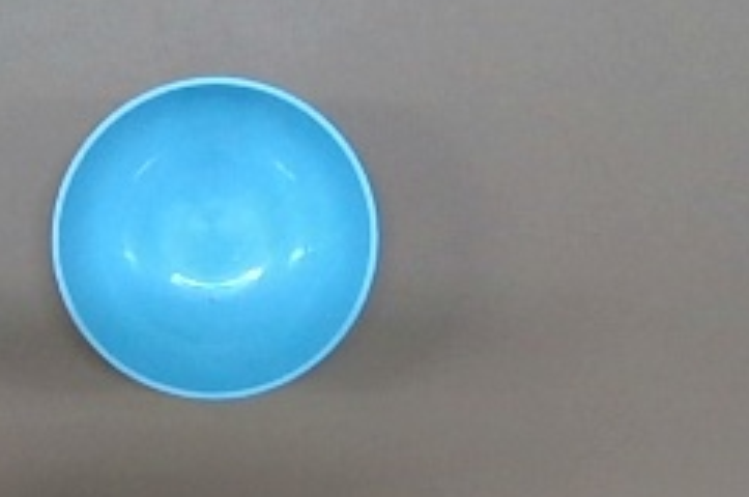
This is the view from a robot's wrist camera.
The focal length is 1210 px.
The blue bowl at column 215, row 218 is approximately 13.5 centimeters in width.
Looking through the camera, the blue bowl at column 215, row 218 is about 53.9 centimeters away.
